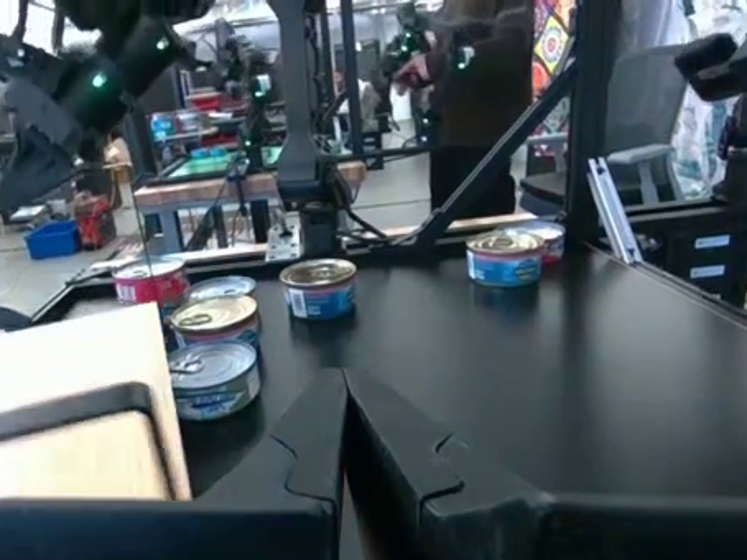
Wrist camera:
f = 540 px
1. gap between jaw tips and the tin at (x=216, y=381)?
about 13.1 in
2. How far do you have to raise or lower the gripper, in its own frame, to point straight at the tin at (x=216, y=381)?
down 5.9 in
